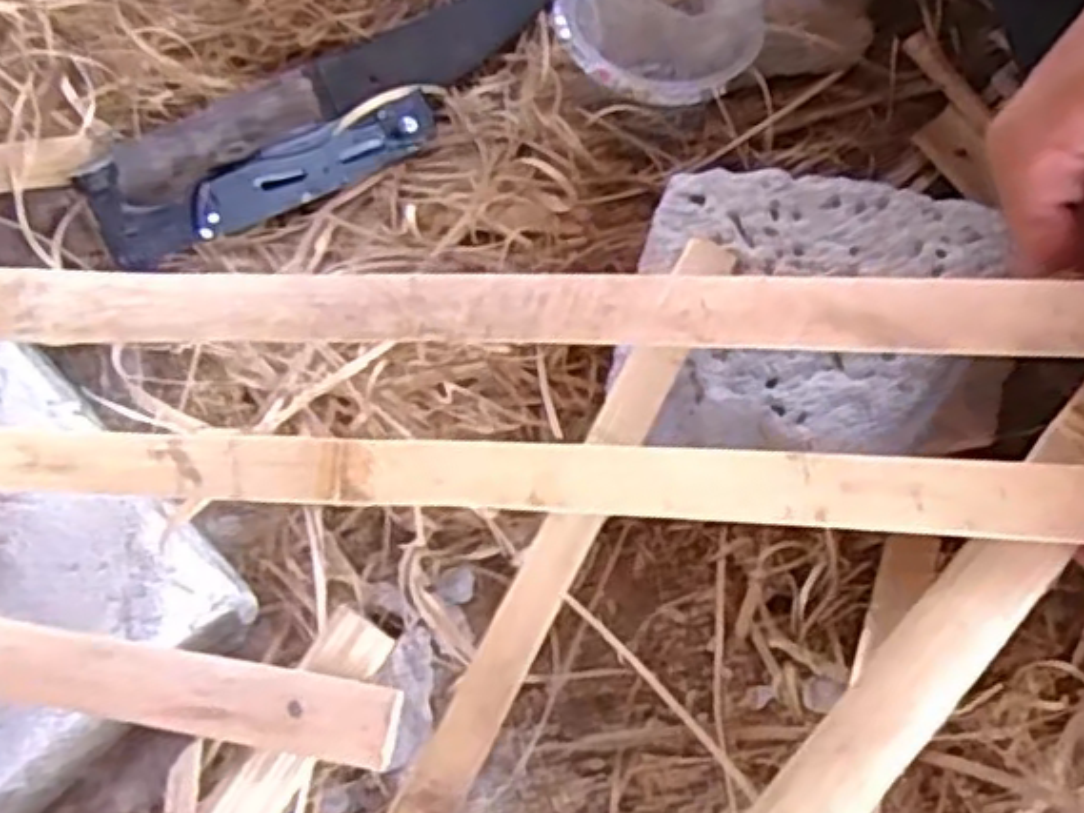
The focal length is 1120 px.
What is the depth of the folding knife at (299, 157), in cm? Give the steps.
Edge pixels: (192, 221), (437, 111)
True size across the view ≈ 12.6 cm
Size in pixels = sqrt((437 - 192)^2 + (221 - 111)^2) = 269 px
Distance from the camera = focal length * true size / size in pixels = 1120 * 12.6 / 269 = 52.5 cm
